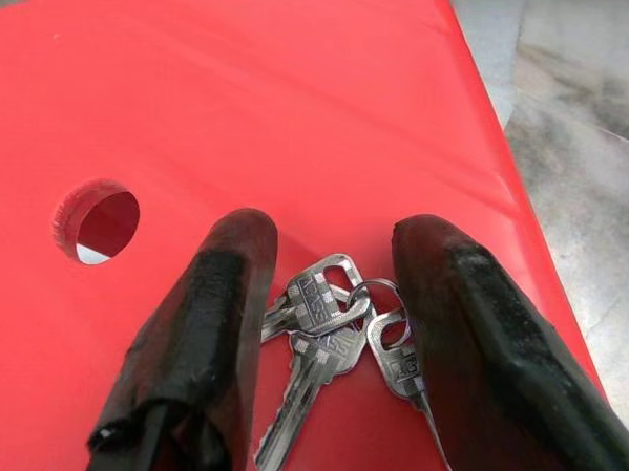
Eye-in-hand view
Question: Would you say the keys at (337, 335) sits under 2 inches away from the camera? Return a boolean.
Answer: False

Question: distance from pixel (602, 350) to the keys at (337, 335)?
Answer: About 20.1 inches

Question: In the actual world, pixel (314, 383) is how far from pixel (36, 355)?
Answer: About 3.0 inches

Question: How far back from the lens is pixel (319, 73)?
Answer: About 5.7 inches

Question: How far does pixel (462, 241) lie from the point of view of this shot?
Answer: About 3.0 inches

